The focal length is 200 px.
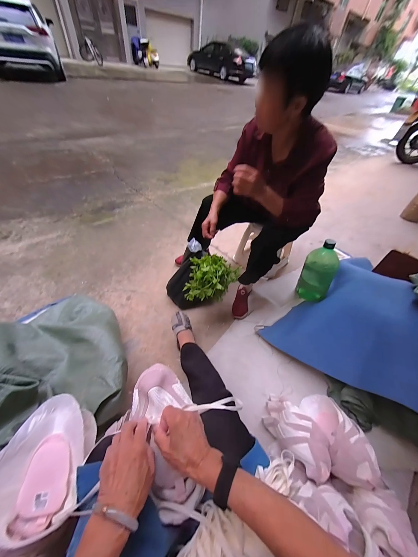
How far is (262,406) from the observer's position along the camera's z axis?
0.79 metres

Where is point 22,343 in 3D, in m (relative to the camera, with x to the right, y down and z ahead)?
(-0.645, 0.226, 0.701)

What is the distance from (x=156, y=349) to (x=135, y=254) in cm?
69.7

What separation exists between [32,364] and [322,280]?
1.29 metres

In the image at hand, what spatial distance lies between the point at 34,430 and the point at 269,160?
42.97 inches

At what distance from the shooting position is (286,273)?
136.6 centimetres

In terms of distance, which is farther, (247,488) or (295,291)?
(295,291)

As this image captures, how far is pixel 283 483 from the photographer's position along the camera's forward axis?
0.38 metres

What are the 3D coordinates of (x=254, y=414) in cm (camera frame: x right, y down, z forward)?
(17.2, 50.9, 75.8)

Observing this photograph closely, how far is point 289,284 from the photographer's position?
1.25 metres

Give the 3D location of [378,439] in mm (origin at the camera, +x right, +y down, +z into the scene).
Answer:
(606, 575, 724)

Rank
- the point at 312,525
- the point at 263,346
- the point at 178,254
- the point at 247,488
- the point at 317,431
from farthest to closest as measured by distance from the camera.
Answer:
the point at 178,254, the point at 263,346, the point at 317,431, the point at 247,488, the point at 312,525

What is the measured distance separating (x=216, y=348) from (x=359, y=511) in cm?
60.1

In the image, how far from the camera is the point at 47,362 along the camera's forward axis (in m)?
0.72

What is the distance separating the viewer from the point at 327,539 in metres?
0.24

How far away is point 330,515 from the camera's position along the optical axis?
43.8 cm

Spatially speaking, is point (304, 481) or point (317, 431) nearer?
point (304, 481)

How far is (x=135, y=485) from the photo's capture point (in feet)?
0.95

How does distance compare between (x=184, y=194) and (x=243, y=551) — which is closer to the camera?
(x=243, y=551)

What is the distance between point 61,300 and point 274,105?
3.879ft

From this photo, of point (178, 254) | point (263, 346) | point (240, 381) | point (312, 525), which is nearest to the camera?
point (312, 525)

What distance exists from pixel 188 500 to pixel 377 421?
0.74 metres

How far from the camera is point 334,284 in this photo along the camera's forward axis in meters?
1.13
